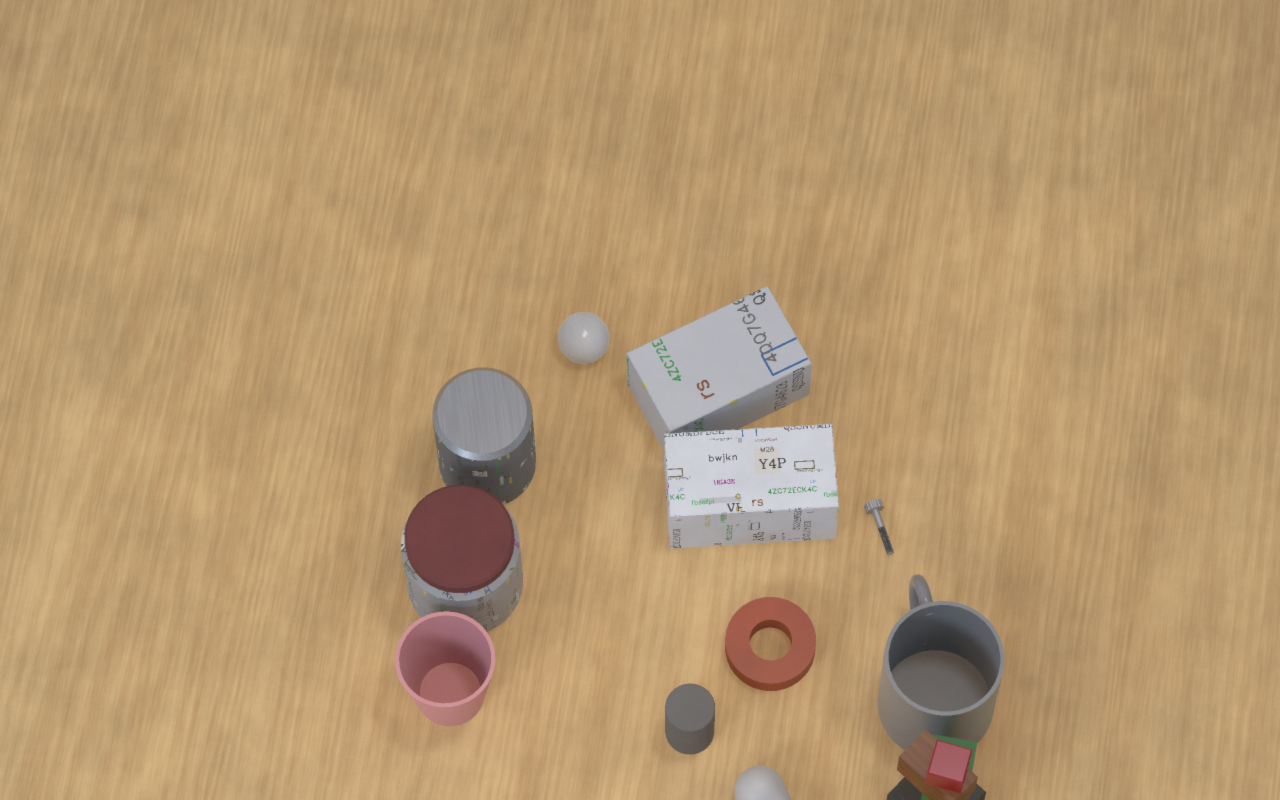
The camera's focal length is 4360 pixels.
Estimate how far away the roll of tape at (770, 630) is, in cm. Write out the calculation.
Physical size ≈ 7.2 cm
Opposite edges: (770, 597), (770, 690)
Size in the image = 690 − 597 = 93 px
Depth = focal length × physical size ÷ size in the image = 4360 × 7.2 ÷ 93 = 337.5 cm
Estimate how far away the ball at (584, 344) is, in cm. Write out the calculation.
Physical size ≈ 3.9 cm
Opposite edges: (584, 312), (584, 363)
Size in the image = 363 − 312 = 51 px
Depth = focal length × physical size ÷ size in the image = 4360 × 3.9 ÷ 51 = 333.4 cm
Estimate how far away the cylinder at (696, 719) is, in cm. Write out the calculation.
Physical size ≈ 3.6 cm
Opposite edges: (665, 719), (714, 719)
Size in the image = 714 − 665 = 49 px
Depth = focal length × physical size ÷ size in the image = 4360 × 3.6 ÷ 49 = 320.3 cm
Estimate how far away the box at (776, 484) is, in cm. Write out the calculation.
Physical size ≈ 12.6 cm
Opposite edges: (666, 491), (836, 481)
Size in the image = √((836 − 666)² + (491 − 481)²) = 170 px
Depth = focal length × physical size ÷ size in the image = 4360 × 12.6 ÷ 170 = 323.2 cm
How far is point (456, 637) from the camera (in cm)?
322.4
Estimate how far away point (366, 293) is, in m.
3.377
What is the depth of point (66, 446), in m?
3.332
